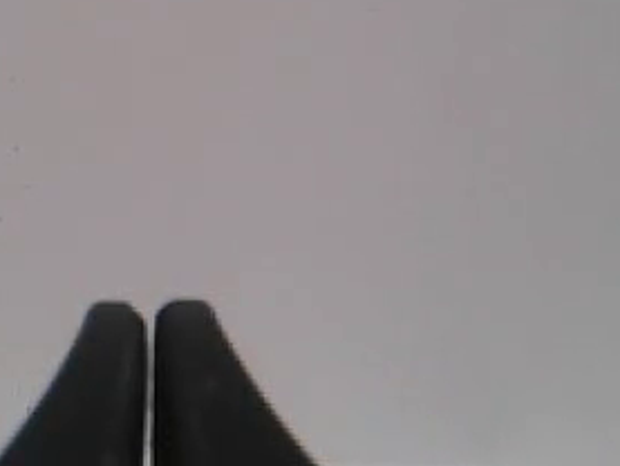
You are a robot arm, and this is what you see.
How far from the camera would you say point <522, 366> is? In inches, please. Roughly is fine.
26 in
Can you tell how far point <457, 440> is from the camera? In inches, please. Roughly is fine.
27 in
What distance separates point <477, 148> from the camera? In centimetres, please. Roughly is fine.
66 cm
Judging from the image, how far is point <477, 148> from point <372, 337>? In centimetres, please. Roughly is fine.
13 cm
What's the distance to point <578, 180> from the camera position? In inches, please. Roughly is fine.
26 in
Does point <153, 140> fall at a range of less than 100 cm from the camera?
Yes
